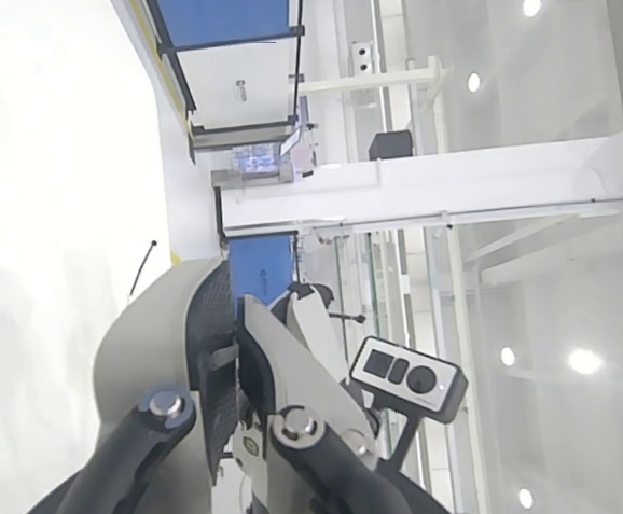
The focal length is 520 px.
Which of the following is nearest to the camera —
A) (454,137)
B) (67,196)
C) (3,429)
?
(3,429)

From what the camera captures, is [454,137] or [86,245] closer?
[86,245]

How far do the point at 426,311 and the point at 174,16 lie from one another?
11.156 ft

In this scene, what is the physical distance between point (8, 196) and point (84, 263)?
0.13 metres

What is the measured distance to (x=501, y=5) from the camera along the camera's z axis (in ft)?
11.78

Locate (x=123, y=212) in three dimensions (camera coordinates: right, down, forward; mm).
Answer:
(-202, -48, 533)

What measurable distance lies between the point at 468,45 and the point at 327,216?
2.03 meters

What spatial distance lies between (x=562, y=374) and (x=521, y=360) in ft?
1.37

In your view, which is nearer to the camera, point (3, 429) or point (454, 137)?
point (3, 429)

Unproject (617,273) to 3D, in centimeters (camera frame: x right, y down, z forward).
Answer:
(161.7, 8.9, 297.4)

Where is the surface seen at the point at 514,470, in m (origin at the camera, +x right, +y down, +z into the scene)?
(1.508, 1.591, 3.974)

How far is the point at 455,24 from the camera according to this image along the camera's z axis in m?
4.14

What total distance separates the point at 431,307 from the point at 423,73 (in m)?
1.94

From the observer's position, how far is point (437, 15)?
176.11 inches

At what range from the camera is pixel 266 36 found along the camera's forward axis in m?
2.33

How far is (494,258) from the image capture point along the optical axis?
4073 mm

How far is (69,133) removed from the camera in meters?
0.39

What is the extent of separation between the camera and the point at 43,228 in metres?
0.34

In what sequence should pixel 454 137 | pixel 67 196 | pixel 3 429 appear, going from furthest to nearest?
1. pixel 454 137
2. pixel 67 196
3. pixel 3 429

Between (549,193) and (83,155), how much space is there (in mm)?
2621

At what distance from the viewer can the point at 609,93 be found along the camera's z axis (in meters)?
2.83

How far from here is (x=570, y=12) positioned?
9.921ft
